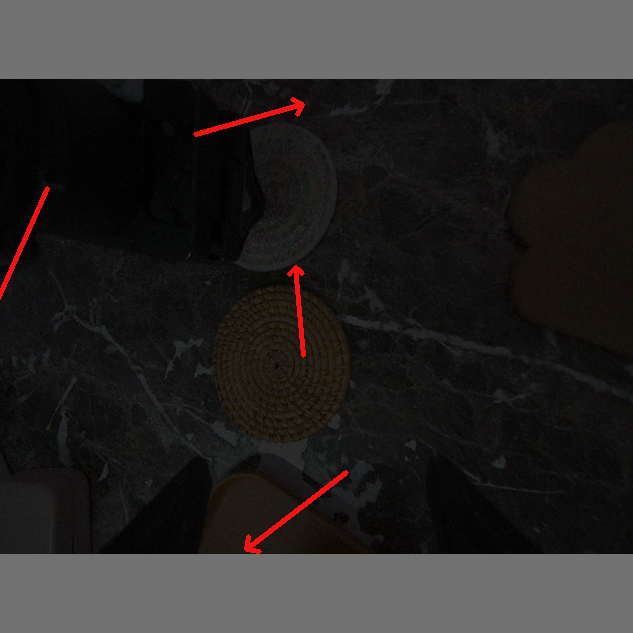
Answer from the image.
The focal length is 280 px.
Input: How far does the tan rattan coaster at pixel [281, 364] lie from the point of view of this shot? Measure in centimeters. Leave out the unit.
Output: 20.5
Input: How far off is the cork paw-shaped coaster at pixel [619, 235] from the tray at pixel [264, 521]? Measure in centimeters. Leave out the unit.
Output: 28.2
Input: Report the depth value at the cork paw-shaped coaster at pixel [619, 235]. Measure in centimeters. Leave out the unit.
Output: 16.0
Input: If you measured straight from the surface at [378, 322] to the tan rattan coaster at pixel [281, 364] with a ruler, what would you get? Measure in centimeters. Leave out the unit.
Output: 7.5
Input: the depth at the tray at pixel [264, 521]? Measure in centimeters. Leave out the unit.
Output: 20.4
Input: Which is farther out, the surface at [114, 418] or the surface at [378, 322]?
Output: surface at [114, 418]
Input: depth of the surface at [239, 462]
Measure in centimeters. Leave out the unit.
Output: 21.4
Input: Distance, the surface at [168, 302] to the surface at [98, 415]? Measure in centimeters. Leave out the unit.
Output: 11.4
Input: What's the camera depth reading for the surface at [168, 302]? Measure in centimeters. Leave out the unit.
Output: 23.4
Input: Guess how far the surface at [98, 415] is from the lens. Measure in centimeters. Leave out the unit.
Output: 24.5
